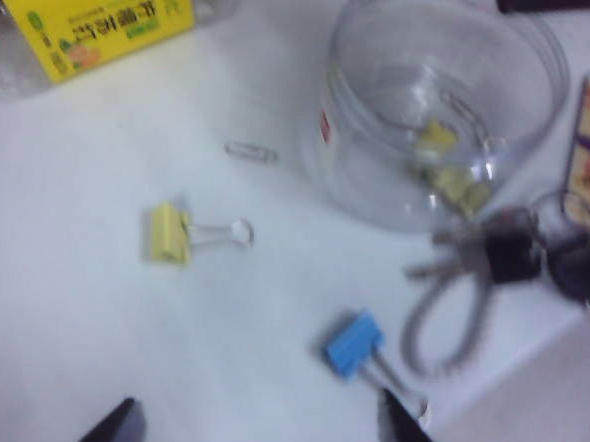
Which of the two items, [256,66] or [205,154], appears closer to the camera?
[205,154]

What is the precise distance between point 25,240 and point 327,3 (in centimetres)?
22.3

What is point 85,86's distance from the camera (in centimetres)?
25.4

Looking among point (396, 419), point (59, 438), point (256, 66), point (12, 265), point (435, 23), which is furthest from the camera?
point (256, 66)

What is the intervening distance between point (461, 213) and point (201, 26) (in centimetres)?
18.8

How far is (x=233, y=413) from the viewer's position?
7.25 inches

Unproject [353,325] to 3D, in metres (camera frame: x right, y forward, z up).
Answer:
(0.025, 0.192, -0.045)

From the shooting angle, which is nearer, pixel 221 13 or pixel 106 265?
pixel 106 265

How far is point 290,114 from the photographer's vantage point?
25.2 cm

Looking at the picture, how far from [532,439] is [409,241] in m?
0.099

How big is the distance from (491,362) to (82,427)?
17.1 centimetres

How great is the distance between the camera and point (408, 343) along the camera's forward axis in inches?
7.82

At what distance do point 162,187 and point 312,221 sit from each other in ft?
0.254

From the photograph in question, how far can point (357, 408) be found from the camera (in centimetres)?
18.7

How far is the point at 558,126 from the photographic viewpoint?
256mm

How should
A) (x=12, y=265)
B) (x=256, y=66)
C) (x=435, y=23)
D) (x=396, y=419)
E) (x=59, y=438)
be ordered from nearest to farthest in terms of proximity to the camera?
1. (x=396, y=419)
2. (x=59, y=438)
3. (x=12, y=265)
4. (x=435, y=23)
5. (x=256, y=66)

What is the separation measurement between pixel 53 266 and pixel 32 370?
0.045 m

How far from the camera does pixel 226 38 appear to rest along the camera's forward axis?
0.276 m

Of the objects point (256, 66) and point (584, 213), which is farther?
point (256, 66)

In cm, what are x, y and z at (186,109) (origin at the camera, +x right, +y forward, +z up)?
(-6.0, 25.1, 6.1)

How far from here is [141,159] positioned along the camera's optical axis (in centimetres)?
23.5

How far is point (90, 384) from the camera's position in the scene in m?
0.187

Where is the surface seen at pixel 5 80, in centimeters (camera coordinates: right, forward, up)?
(-15.2, 24.2, 7.4)
